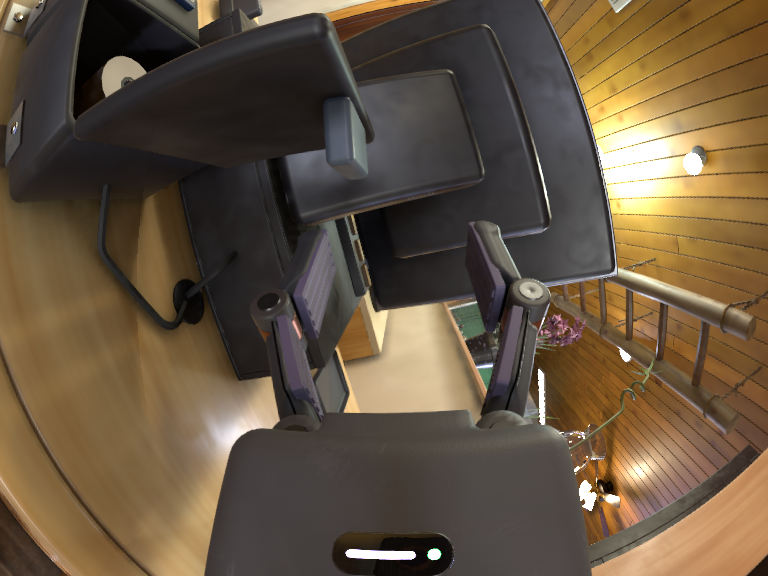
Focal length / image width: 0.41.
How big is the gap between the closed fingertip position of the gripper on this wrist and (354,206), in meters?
0.16

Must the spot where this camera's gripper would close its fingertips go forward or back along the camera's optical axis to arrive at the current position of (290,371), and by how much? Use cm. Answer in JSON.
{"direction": "back", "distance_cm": 5.3}

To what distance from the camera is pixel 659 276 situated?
1.68 meters

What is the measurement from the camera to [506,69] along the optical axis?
26.8 cm

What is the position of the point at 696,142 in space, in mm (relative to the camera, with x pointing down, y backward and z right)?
(-784, -959, 1684)

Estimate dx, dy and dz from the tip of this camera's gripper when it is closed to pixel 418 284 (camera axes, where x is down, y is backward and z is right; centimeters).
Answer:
(0.7, -27.5, 3.9)

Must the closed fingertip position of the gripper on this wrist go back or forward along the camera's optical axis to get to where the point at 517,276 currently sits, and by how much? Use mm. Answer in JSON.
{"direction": "back", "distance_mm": 31}

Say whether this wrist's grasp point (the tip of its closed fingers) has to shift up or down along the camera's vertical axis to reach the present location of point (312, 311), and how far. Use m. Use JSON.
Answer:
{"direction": "down", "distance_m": 0.021}

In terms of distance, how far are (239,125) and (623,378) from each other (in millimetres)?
3428

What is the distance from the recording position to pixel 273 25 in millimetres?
64

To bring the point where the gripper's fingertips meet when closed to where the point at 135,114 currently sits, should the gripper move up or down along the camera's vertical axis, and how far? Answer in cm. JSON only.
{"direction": "up", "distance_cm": 5.3}

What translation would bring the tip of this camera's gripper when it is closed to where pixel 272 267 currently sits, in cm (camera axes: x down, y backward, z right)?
(-0.7, -14.0, -10.9)

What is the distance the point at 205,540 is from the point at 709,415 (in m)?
1.78

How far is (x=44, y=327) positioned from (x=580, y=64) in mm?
2841

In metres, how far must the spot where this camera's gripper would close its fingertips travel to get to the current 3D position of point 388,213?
0.24

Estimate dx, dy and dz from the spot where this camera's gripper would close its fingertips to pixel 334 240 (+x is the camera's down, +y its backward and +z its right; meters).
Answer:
(-0.058, -0.318, -0.079)

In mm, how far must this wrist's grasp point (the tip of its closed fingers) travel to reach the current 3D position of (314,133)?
90

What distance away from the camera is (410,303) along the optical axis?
0.43 metres

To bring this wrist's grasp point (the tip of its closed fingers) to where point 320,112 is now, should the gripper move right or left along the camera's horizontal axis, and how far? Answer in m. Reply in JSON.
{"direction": "left", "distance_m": 0.036}

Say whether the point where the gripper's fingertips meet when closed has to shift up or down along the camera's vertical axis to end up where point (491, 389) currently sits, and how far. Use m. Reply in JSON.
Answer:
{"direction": "down", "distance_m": 0.039}
